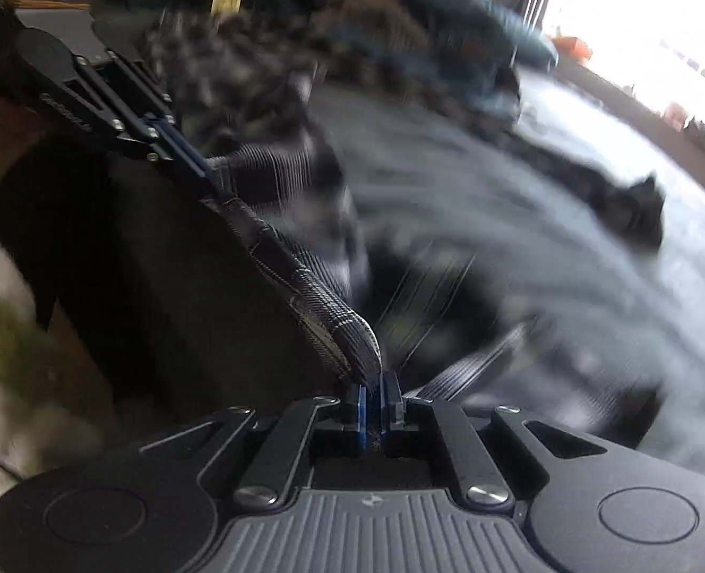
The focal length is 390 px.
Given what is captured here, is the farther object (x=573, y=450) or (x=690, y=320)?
(x=690, y=320)

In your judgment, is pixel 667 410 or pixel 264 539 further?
pixel 667 410

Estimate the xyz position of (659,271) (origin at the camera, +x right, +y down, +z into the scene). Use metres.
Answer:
(0.383, -0.019, 0.389)

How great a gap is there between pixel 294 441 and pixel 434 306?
17.1 centimetres

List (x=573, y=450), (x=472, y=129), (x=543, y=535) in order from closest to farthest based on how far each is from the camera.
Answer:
(x=543, y=535), (x=573, y=450), (x=472, y=129)

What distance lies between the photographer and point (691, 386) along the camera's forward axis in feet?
0.834

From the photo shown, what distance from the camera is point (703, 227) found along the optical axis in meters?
0.665

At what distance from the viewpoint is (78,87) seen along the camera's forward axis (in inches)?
5.53

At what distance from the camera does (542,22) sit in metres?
1.769

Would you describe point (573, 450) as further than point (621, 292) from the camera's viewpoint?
No

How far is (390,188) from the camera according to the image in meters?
0.329

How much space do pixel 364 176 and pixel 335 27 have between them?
638 millimetres

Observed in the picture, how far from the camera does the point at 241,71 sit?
1.429 feet

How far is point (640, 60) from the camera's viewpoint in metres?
1.892

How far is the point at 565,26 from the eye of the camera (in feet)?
6.420

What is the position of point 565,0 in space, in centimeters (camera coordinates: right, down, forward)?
(133.9, -185.3, 177.8)

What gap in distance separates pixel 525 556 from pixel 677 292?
1.648 feet

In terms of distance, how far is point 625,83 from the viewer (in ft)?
6.698

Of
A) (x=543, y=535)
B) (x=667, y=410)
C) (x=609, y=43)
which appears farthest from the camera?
(x=609, y=43)

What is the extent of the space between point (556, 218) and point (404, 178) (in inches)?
6.87

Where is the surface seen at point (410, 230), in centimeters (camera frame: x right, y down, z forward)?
(4.2, -4.2, 29.0)

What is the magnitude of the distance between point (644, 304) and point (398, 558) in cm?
40.1

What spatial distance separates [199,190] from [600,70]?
8.193 feet
